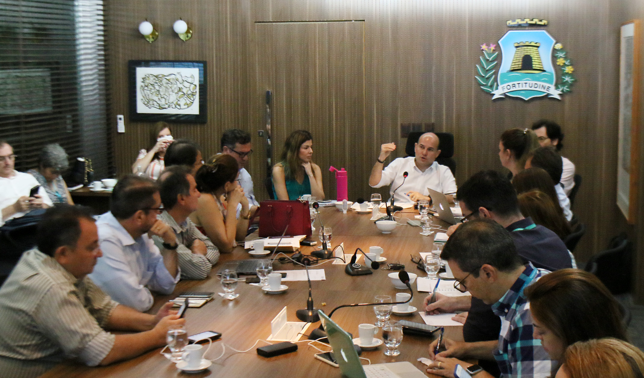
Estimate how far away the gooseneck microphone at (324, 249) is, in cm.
352.5
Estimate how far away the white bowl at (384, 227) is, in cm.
416.0
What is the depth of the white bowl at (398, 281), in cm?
288.3
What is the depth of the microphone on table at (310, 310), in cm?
245.1
